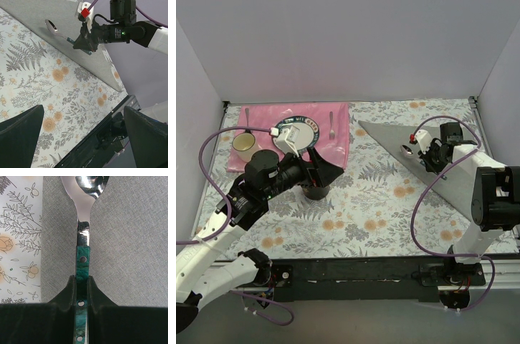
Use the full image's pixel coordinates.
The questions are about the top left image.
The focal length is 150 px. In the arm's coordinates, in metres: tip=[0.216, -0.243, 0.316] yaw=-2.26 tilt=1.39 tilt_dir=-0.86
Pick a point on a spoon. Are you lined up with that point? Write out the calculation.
Spoon: at (53, 26)
Where the gripper would land if it went straight down: (0, 137)
Gap right in the picture ≈ 0.065 m
Gap up in the picture ≈ 0.375 m
Picture right, in the arm's axes = (cos(yaw), sin(yaw)) = (cos(-2.26), sin(-2.26)) = (-0.636, -0.772)
Picture up, in the arm's axes = (-sin(yaw), cos(yaw)) = (0.772, -0.636)
Move = gap right × picture right + gap up × picture up = 0.065 × (-0.636, -0.772) + 0.375 × (0.772, -0.636) = (0.248, -0.289) m
Target = tip + move = (0.216, -0.243) + (0.248, -0.289) = (0.464, -0.532) m
Distance to move = √(0.248² + (-0.289)²) = 0.381 m
Lined up (within 0.02 m)? 0.381 ≥ 0.02, so no
